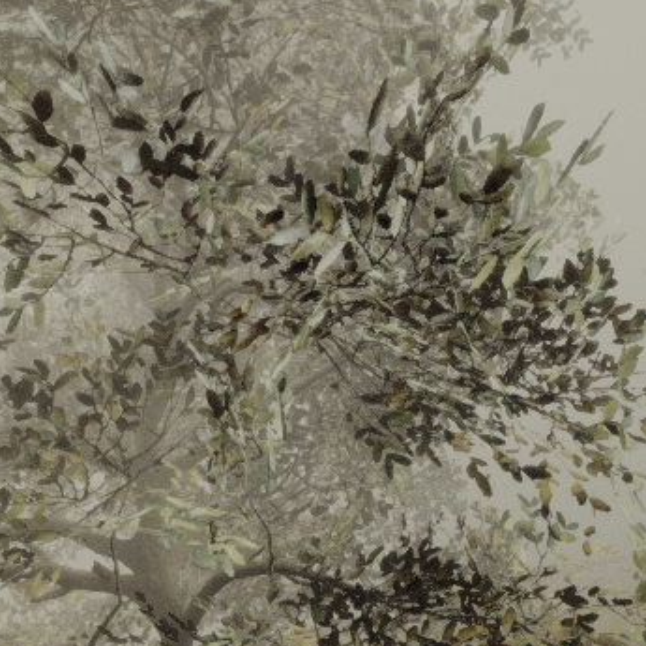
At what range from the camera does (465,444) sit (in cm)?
356

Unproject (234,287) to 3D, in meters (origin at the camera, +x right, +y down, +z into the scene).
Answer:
(-0.90, -0.37, 6.09)

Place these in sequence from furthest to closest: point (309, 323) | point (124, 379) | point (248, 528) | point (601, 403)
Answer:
1. point (248, 528)
2. point (124, 379)
3. point (601, 403)
4. point (309, 323)

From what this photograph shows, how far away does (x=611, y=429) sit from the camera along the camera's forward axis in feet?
11.8

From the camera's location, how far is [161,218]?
376cm

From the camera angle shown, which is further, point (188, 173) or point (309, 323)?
point (188, 173)

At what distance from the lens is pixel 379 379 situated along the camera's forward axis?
4520 millimetres

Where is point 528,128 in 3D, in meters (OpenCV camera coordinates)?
(0.71, -0.67, 2.05)

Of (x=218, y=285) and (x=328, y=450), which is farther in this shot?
(x=328, y=450)

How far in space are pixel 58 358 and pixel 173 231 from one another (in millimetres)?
1712

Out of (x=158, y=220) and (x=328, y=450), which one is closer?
(x=158, y=220)

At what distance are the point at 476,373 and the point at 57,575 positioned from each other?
342 centimetres

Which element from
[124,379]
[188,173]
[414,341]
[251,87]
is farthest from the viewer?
[251,87]

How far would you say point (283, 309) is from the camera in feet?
8.38

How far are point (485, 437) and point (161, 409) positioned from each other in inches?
184

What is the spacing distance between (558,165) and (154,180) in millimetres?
8782

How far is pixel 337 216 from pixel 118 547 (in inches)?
253

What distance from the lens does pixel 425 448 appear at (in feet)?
15.5

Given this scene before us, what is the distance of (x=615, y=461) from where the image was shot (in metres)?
3.50

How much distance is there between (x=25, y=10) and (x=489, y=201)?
413 cm

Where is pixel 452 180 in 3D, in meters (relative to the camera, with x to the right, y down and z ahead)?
(0.76, -0.84, 3.50)

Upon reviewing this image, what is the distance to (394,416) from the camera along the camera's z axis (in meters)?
4.65

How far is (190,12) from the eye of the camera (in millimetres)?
4167
